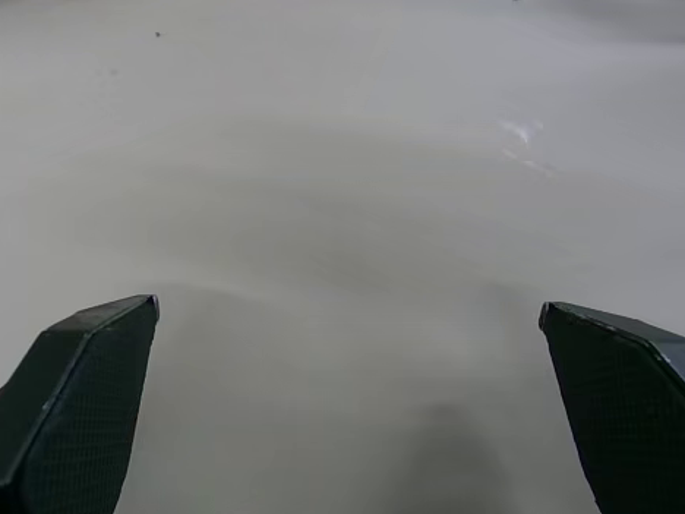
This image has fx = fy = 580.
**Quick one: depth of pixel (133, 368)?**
3.3 in

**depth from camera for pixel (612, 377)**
3.2 in

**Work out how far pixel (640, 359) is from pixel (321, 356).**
2.2 in

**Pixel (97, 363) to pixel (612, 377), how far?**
2.7 in

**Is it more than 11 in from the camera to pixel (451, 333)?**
no

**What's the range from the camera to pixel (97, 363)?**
2.8 in

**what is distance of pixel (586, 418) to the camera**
3.3 in

